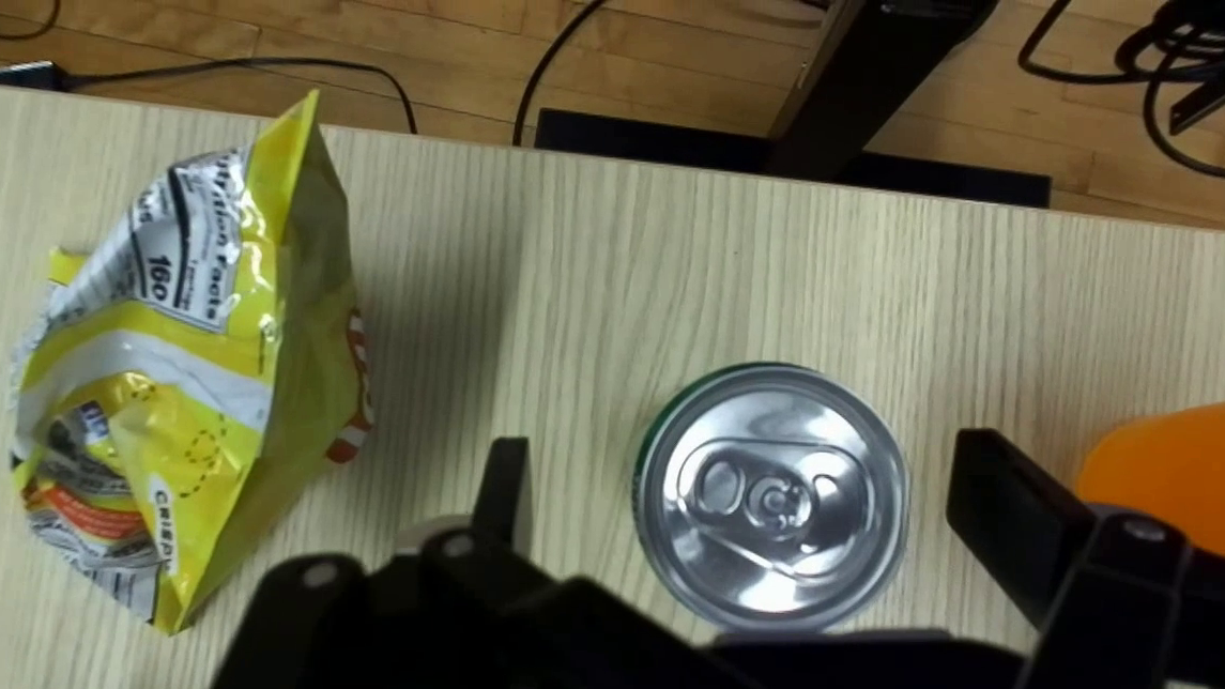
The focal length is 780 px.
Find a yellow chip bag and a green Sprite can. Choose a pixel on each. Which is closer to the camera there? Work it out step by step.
Yellow chip bag: pixel (193, 386), depth ≈ 18.9 cm
Green Sprite can: pixel (775, 503), depth ≈ 15.4 cm
Comparison: 15.4 < 18.9
Closer to the camera: green Sprite can
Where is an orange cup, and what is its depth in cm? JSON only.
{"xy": [1197, 461], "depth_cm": 19.8}
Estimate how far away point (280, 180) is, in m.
0.174
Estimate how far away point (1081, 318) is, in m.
0.266
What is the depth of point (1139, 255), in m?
0.267
